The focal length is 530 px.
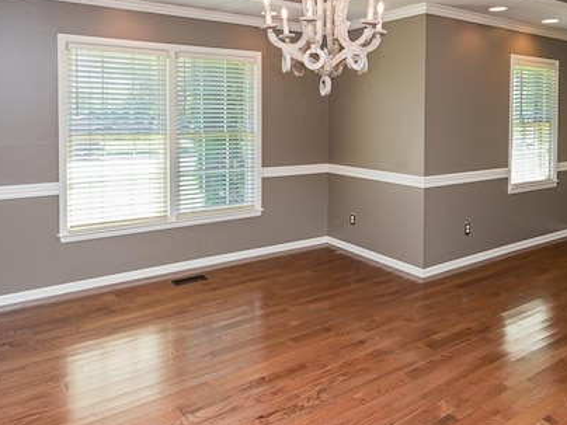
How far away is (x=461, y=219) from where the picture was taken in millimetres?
5000

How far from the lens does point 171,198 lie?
4916 millimetres

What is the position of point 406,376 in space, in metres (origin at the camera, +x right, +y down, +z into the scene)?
(0.71, 0.94, 3.02)

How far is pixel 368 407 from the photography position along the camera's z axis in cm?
273

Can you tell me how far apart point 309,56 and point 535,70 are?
3.81 m

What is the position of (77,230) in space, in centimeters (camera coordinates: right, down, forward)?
(-168, 14, 452)

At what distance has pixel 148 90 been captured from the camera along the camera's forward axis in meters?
4.66

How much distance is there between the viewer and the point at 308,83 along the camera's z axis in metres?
5.57

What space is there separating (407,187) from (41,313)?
318 cm

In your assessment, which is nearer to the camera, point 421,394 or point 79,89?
point 421,394

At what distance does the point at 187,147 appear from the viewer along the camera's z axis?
494 cm

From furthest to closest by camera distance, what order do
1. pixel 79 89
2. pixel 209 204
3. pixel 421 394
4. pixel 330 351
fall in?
pixel 209 204 > pixel 79 89 > pixel 330 351 > pixel 421 394

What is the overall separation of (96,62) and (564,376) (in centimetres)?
407

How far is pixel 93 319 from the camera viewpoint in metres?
4.02

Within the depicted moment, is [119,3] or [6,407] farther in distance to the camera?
[119,3]

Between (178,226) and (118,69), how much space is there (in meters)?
1.48

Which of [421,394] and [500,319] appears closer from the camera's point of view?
[421,394]

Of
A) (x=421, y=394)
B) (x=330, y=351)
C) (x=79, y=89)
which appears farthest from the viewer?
(x=79, y=89)

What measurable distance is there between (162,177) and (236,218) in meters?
0.85

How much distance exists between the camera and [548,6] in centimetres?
435

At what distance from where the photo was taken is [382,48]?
4.95 m

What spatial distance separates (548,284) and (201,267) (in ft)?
10.4

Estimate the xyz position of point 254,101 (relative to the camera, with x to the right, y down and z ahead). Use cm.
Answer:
(-28, -110, 525)
